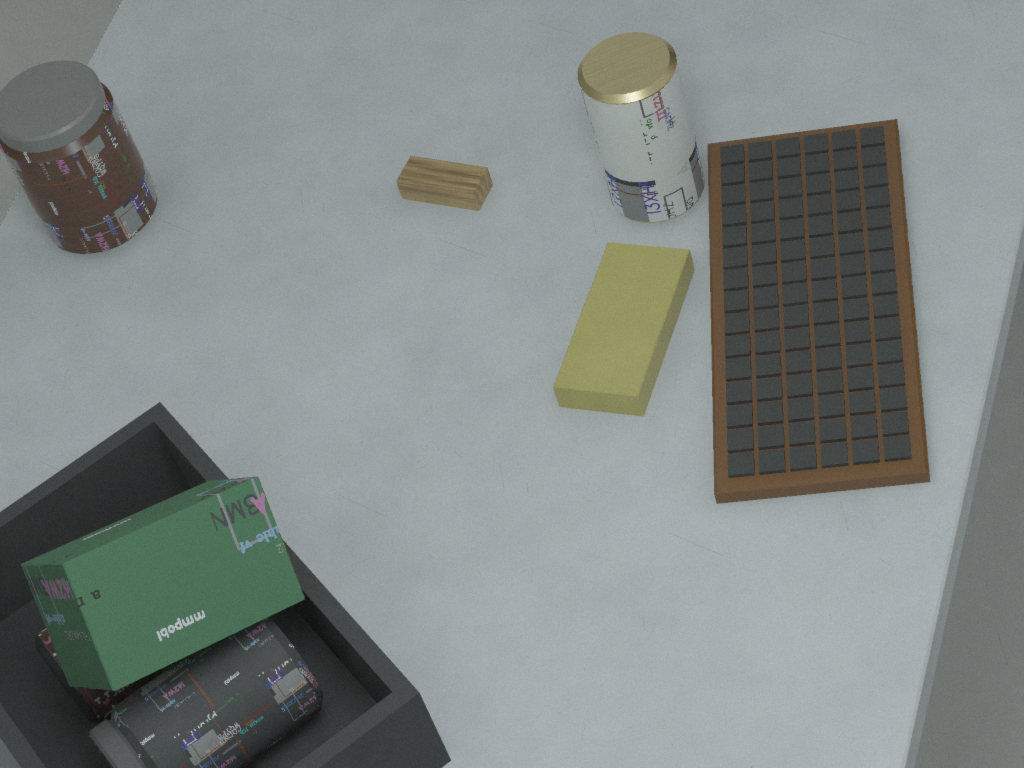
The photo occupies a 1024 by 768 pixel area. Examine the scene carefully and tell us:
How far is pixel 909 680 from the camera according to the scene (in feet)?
4.514

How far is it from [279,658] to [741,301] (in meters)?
0.390

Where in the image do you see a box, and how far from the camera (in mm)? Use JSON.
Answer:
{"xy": [163, 583], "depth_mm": 1356}

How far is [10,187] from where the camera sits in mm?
2747

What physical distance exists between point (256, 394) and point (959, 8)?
56.6 centimetres

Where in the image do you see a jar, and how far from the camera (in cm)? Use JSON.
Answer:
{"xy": [75, 157], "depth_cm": 167.3}

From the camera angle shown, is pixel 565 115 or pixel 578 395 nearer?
pixel 578 395

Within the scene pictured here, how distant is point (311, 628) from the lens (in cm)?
148.9

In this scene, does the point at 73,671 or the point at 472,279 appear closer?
the point at 73,671

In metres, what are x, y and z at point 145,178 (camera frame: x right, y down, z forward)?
(-0.264, -0.148, 1.741)

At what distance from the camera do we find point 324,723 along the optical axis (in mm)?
1443

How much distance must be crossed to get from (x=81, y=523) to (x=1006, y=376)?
1038 millimetres

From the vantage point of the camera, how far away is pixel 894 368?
4.916 feet

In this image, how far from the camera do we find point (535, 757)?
1399mm

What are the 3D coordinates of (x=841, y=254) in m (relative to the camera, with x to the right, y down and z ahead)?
(0.214, -0.084, 1.569)

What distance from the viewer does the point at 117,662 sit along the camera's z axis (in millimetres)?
1339

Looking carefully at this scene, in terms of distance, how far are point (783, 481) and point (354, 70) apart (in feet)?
1.757

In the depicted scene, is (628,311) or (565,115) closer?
(628,311)

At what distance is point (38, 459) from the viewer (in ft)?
5.360
